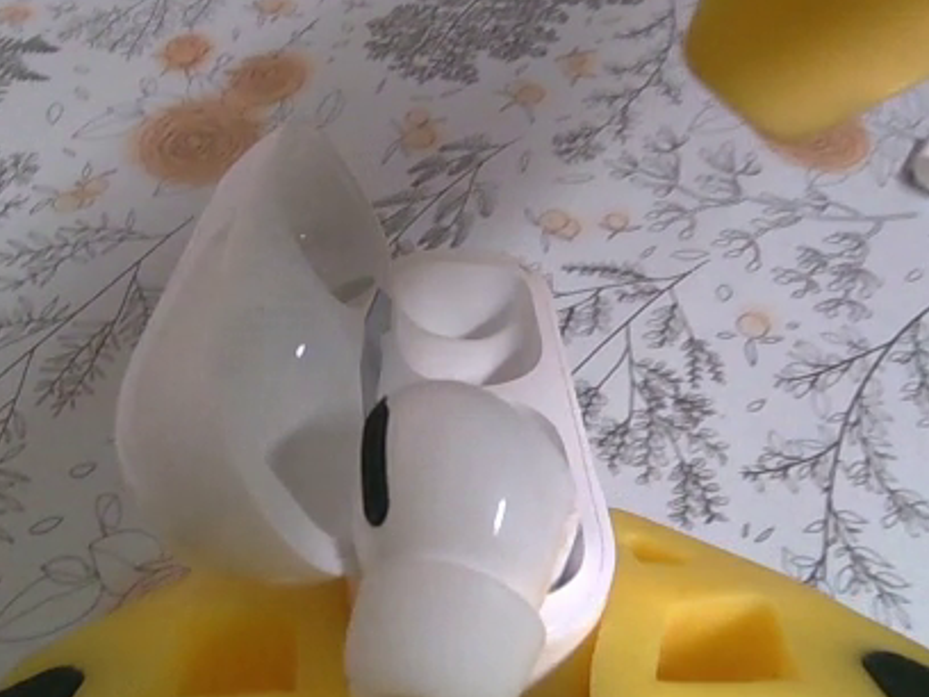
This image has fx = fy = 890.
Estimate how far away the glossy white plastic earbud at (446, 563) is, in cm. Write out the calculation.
Real size ≈ 1.3 cm
Opposite edges: (355, 554), (555, 574)
Apparent size = √((555 − 355)² + (574 − 554)²) = 201 px
Depth = focal length × real size / apparent size = 890 × 1.3 / 201 = 5.8 cm
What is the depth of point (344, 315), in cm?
8.9
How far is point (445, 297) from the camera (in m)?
0.107
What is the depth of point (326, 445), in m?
0.068
